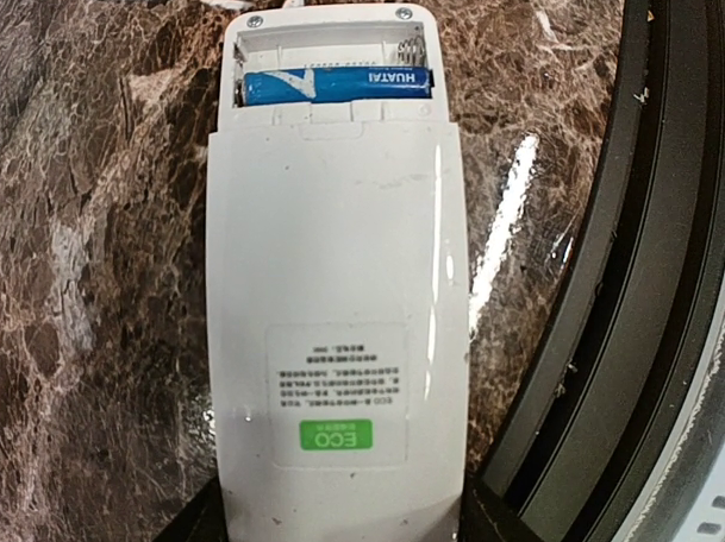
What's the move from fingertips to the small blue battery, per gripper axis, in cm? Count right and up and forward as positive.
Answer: [-0.4, 9.2, 3.0]
